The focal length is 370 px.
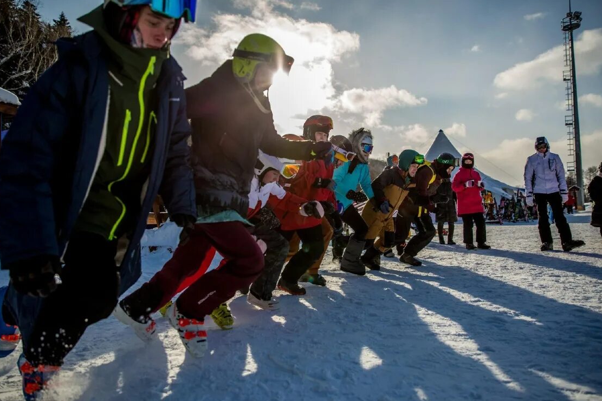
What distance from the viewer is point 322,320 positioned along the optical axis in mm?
2831

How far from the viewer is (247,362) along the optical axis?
2029 millimetres

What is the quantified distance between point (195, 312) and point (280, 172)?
1668mm

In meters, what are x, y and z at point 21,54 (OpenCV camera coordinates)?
(-11.97, -6.27, 15.91)

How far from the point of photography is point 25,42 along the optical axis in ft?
51.8

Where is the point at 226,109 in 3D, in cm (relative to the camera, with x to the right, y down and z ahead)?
(-46, -56, 229)

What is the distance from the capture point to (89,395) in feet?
5.48

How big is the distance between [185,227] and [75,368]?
36.9 inches

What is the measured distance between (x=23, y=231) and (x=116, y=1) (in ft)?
3.27

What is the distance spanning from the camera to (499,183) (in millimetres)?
30314

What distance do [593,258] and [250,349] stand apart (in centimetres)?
543

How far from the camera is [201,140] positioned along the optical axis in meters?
2.33

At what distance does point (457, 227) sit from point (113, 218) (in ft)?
50.3

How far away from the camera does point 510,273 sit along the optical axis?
448cm

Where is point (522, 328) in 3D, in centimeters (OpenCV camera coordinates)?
(143, 83, 244)

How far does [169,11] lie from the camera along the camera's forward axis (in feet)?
5.37

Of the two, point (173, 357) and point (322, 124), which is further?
point (322, 124)

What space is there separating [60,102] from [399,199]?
4885mm

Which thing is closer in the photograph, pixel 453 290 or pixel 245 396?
pixel 245 396

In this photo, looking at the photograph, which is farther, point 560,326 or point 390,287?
point 390,287

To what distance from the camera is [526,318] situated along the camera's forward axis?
2.65 meters

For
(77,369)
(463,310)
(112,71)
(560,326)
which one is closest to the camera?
(112,71)

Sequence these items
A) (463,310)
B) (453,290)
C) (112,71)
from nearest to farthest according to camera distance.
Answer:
(112,71)
(463,310)
(453,290)
